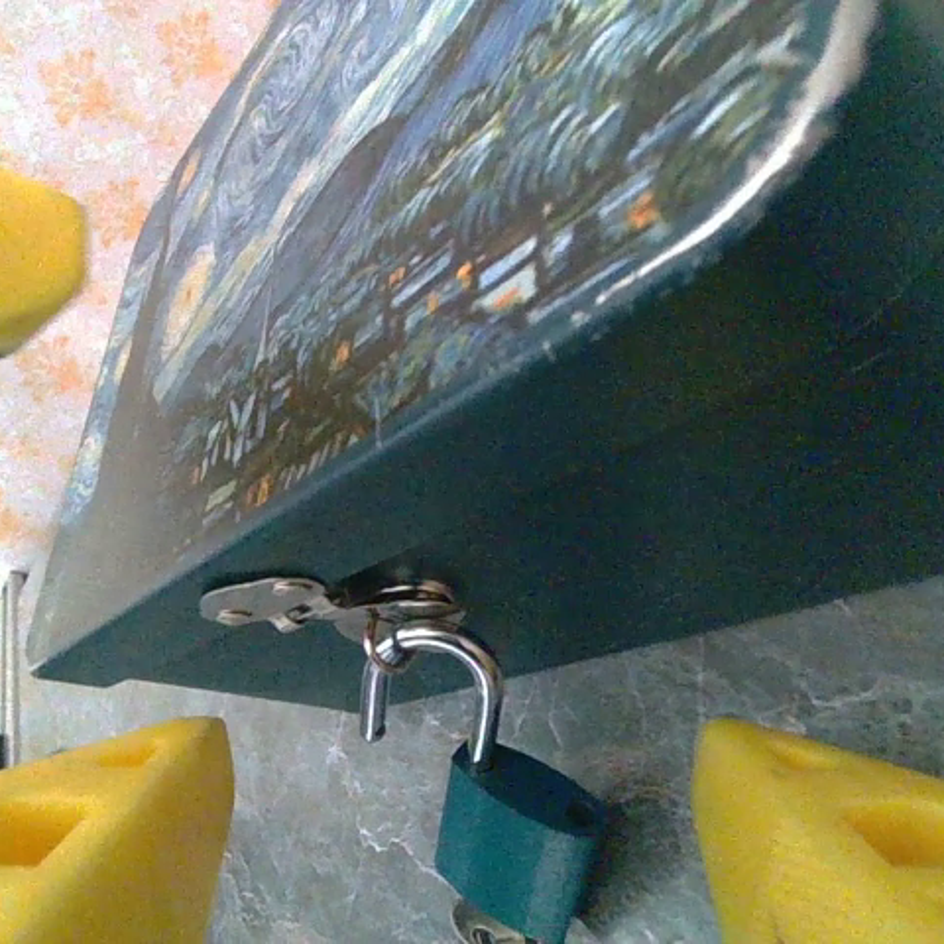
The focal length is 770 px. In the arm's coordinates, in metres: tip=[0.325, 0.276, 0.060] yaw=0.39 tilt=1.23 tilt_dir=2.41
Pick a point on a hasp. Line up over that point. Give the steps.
Hasp: at (317, 598)
Where the gripper would land: (677, 792)
Gap right in the picture ≈ -0.007 m
Gap up in the picture ≈ 0.017 m
Picture right, in the arm's axes = (cos(yaw), sin(yaw)) = (cos(0.39), sin(0.39)) = (0.925, 0.380)
Picture up, in the arm's axes = (-sin(yaw), cos(yaw)) = (-0.380, 0.925)
Move = gap right * picture right + gap up * picture up = -0.007 * (0.925, 0.380) + 0.017 * (-0.380, 0.925) = (-0.013, 0.013) m
New position = tip + move = (0.325, 0.276) + (-0.013, 0.013) = (0.312, 0.289) m
Length of the move = sqrt((-0.013)^2 + 0.013^2) = 0.018 m
Lined up already (within 0.02 m)? 0.018 < 0.02, so yes
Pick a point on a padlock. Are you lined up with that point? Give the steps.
Padlock: at (518, 842)
Where the gripper would land: (677, 792)
Gap right in the picture ≈ -0.014 m
Gap up in the picture ≈ -0.007 m
Picture right, in the arm's axes = (cos(yaw), sin(yaw)) = (cos(0.39), sin(0.39)) = (0.925, 0.380)
Picture up, in the arm's axes = (-sin(yaw), cos(yaw)) = (-0.380, 0.925)
Move = gap right * picture right + gap up * picture up = -0.014 * (0.925, 0.380) + (-0.007) * (-0.380, 0.925) = (-0.010, -0.012) m
New position = tip + move = (0.325, 0.276) + (-0.010, -0.012) = (0.315, 0.264) m
Length of the move = sqrt((-0.010)^2 + (-0.012)^2) = 0.016 m
Lined up (within 0.02 m)? 0.016 < 0.02, so yes
